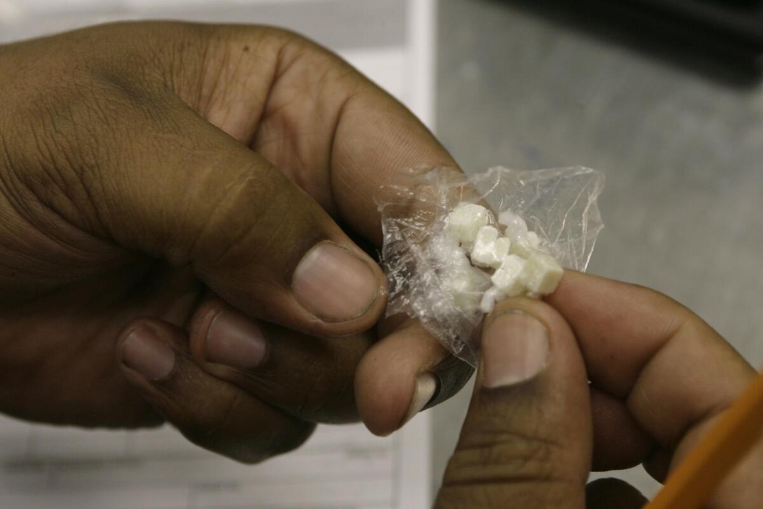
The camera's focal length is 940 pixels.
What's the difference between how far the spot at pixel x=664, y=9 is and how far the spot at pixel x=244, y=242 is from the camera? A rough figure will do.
10cm.
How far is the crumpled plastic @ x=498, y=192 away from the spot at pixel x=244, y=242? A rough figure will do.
5cm.
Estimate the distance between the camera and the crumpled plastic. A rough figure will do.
16cm.
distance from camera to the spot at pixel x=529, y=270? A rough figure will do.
14cm.
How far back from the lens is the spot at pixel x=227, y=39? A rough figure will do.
19cm.
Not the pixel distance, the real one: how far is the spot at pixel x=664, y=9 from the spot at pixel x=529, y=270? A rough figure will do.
13cm.
